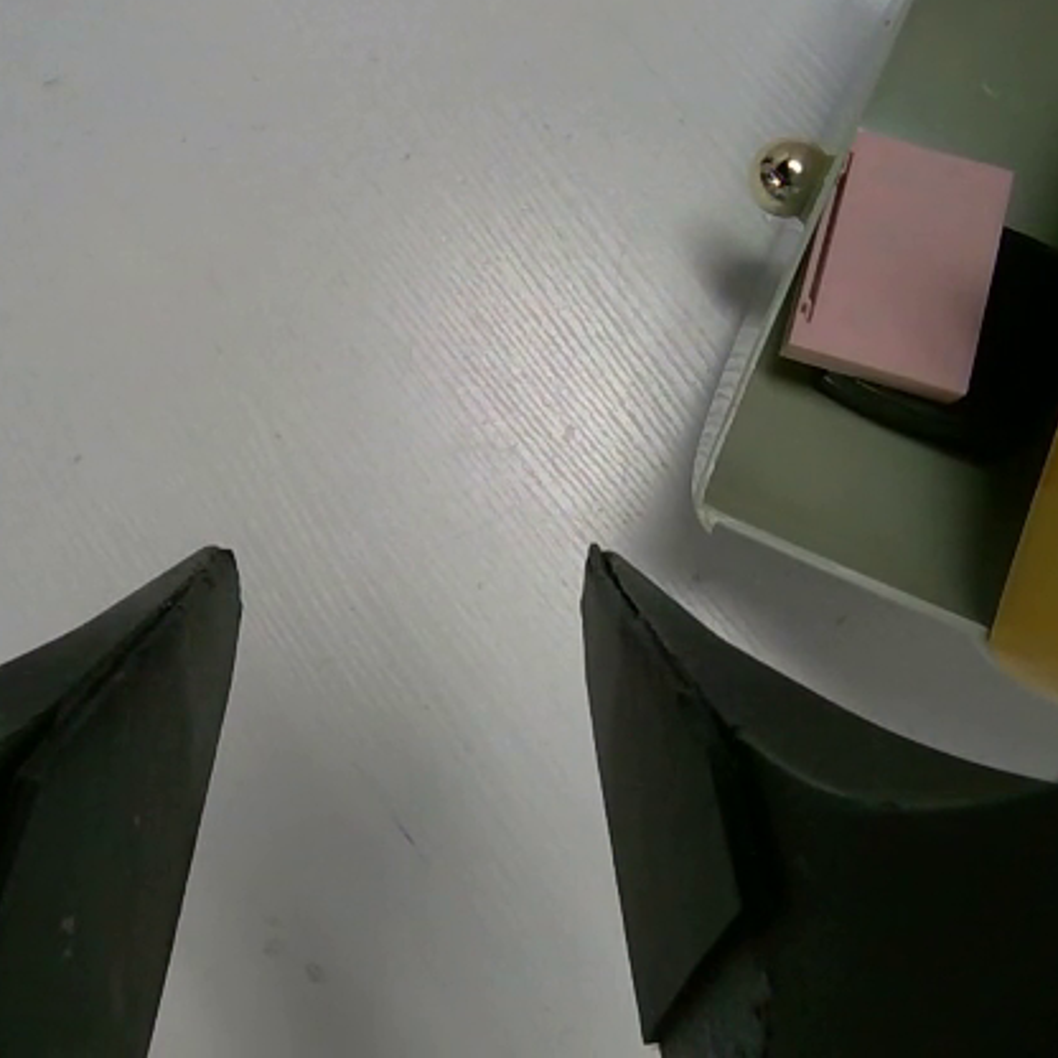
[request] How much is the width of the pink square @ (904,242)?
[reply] That'd be about 5.1 cm.
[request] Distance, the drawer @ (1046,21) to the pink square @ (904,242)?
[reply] roughly 7.4 cm
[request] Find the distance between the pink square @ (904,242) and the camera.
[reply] 29.0 cm from the camera.
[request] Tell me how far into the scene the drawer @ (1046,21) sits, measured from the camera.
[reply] 28.3 cm or so.
